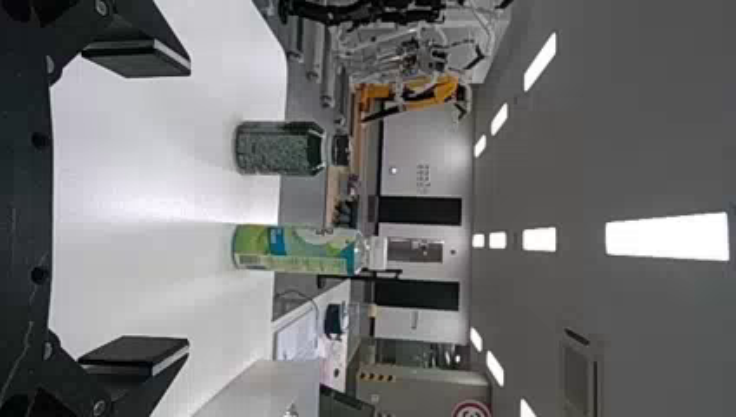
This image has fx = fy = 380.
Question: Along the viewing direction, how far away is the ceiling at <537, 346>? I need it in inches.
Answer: 194.1 in.

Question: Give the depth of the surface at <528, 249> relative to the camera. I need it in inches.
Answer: 216.8 in.

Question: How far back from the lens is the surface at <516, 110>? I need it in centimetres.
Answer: 664.7 cm.

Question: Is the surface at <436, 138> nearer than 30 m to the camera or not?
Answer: Yes.

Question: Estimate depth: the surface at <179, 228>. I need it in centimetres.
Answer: 34.1 cm.

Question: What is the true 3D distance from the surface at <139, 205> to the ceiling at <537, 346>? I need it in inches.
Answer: 218.2 in.

